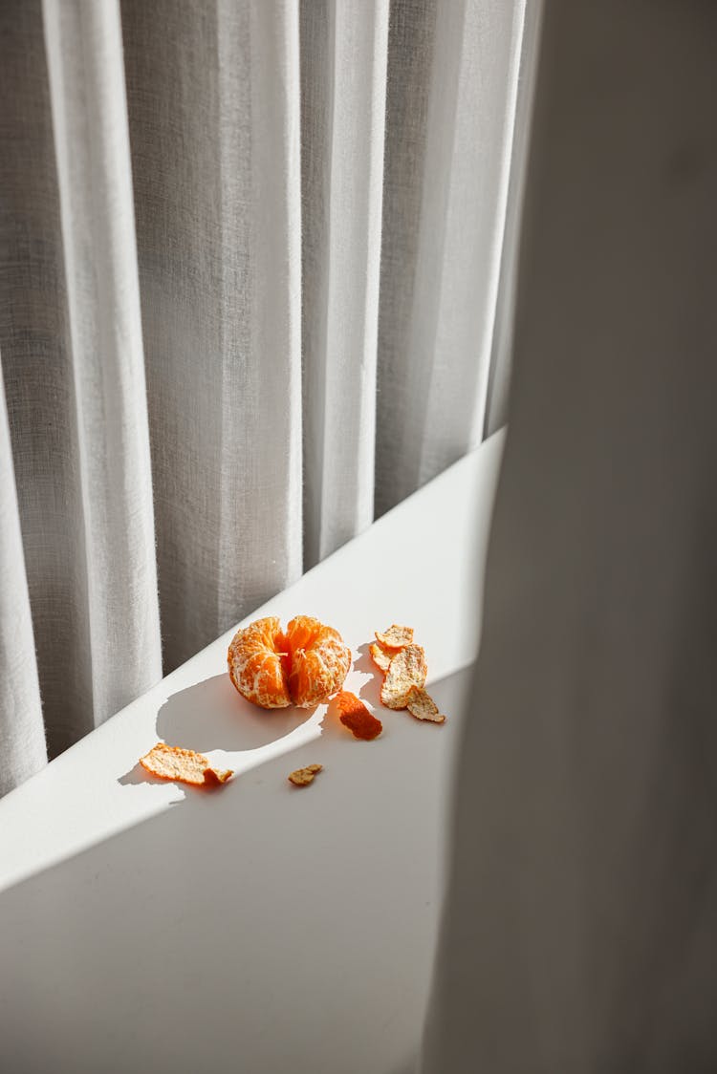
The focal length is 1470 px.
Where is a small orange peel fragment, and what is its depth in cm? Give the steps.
Location: (183, 765)
Edge pixels: (140, 757), (228, 778)
Size in the image = √((228 − 140)² + (778 − 757)²) = 90 px
Physical size ≈ 4.1 cm
Depth = focal length × physical size / size in the image = 1470 × 4.1 / 90 = 67.0 cm
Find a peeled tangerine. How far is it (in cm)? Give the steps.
Location: (288, 663)
Edge pixels: (228, 663), (351, 661)
Size in the image = √((351 − 228)² + (663 − 661)²) = 123 px
Physical size ≈ 5.8 cm
Depth = focal length × physical size / size in the image = 1470 × 5.8 / 123 = 69.3 cm
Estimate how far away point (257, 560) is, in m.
0.781
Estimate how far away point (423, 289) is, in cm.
89.0
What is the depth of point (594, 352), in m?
0.401
